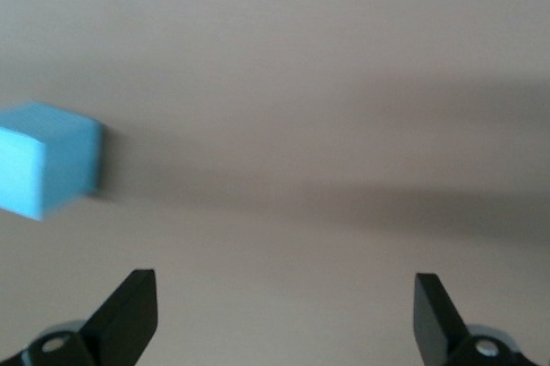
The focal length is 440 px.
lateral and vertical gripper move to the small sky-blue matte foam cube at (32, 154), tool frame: 18 centimeters to the left, 2 centimeters up
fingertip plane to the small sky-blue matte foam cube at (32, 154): 13 centimeters
